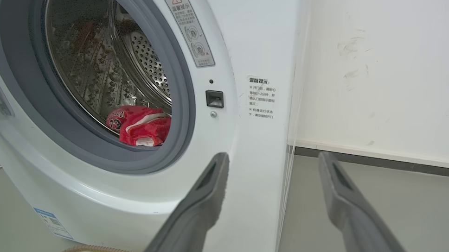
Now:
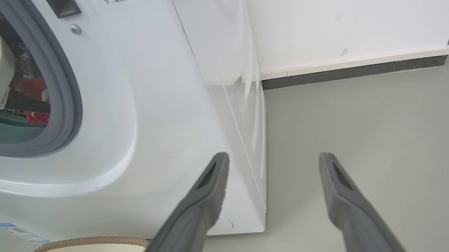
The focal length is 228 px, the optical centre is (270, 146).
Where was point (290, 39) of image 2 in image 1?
[328, 121]
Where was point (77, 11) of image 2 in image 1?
[221, 106]
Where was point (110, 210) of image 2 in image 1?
[152, 231]
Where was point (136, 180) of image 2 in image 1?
hidden
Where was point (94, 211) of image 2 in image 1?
[137, 229]
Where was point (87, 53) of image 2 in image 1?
[212, 128]
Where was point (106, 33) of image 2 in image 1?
[238, 127]
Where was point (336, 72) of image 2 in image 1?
[360, 157]
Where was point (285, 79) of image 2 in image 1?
[314, 151]
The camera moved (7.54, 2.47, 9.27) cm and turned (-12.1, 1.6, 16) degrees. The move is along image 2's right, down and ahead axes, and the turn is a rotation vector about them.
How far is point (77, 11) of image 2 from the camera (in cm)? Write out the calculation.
Same point in image 1: (221, 106)
Lens distortion: too large to triangulate
Depth by eye ≈ 18.9 cm
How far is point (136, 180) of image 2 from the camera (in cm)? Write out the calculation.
Same point in image 1: hidden, so can't triangulate
Depth by eye ≈ 34.1 cm
